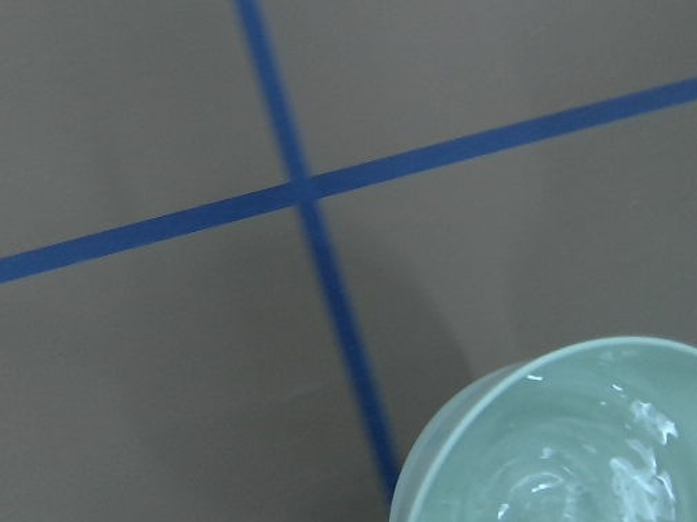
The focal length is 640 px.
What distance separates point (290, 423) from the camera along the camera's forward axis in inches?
10.67

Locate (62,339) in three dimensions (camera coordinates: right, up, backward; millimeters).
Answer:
(-118, -32, -267)

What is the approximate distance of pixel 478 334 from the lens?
0.276m

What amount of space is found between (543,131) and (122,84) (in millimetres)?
182

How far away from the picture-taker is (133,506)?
0.267 metres

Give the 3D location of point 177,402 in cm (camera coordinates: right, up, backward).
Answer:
(-7.1, -5.9, -26.9)

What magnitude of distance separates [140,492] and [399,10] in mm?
232

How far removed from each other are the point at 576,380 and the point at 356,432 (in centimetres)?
9.4

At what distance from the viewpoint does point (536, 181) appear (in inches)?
10.95

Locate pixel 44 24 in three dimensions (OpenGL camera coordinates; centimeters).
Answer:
(-12.8, 10.0, -26.8)

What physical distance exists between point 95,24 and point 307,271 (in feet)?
0.451

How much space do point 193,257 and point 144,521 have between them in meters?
0.111

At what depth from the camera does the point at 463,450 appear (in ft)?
0.748

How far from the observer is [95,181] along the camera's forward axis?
26.8cm

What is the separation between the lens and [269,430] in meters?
0.271

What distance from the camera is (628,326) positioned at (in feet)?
0.916

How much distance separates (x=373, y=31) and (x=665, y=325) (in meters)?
0.181

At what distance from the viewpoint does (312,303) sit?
272 millimetres
